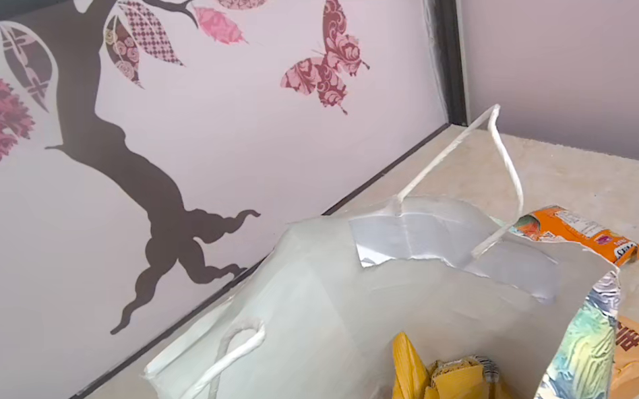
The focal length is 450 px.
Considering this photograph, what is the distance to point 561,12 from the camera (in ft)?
2.320

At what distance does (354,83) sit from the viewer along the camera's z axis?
82.6cm

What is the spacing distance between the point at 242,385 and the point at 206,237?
429 mm

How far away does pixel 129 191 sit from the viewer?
2.095 ft

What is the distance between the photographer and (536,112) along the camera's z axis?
0.827 metres

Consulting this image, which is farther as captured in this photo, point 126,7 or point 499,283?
point 126,7

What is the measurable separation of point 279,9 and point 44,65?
312 mm

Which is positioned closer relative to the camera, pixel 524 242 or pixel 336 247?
pixel 524 242

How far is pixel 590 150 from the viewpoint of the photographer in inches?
30.18

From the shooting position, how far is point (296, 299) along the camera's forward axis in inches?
12.30

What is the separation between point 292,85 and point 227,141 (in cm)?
13.7

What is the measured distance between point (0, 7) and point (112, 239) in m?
0.257

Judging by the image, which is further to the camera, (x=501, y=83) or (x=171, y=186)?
(x=501, y=83)

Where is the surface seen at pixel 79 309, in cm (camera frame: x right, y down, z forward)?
(-29.8, 13.3, 62.5)

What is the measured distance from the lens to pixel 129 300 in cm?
66.1

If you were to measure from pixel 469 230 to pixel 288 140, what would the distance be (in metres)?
0.539

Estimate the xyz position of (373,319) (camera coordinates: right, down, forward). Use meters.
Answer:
(0.044, 0.089, 0.347)

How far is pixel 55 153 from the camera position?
58.3 cm

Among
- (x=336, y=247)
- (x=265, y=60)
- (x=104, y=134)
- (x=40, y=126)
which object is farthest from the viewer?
(x=265, y=60)

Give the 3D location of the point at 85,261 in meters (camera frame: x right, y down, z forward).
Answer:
(-0.286, 0.076, 0.620)

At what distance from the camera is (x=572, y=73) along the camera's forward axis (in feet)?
2.415

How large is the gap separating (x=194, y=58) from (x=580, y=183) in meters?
0.576

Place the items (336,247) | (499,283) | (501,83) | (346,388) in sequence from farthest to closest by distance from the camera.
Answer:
(501,83)
(346,388)
(336,247)
(499,283)
